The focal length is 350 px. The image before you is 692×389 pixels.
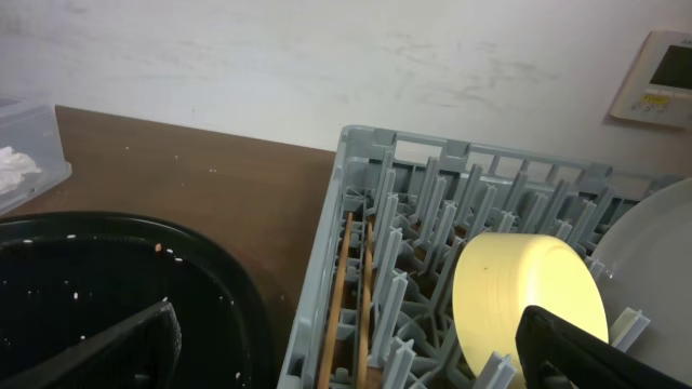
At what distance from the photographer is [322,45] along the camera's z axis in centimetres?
55.0

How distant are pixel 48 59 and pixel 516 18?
2.560 feet

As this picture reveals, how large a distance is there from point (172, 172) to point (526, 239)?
450 millimetres

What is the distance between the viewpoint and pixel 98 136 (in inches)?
22.09

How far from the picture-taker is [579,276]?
0.241m

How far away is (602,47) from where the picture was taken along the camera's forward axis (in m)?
0.506

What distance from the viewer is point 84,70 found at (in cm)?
61.6

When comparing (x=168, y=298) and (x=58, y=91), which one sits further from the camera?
(x=58, y=91)

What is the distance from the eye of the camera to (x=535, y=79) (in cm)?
53.7

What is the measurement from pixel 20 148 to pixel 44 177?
0.051m

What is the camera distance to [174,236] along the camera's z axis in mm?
349

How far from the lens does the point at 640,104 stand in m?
0.530

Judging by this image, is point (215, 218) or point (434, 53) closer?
point (215, 218)

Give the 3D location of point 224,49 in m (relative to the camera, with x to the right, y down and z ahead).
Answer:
(-0.193, -0.236, 0.570)

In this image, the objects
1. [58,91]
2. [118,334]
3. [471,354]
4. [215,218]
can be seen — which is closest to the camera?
[118,334]

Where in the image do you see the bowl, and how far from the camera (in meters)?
[531,292], 0.213 meters

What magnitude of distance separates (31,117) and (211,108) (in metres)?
0.275

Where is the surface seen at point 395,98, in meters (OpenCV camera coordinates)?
(0.086, -0.156, 0.577)
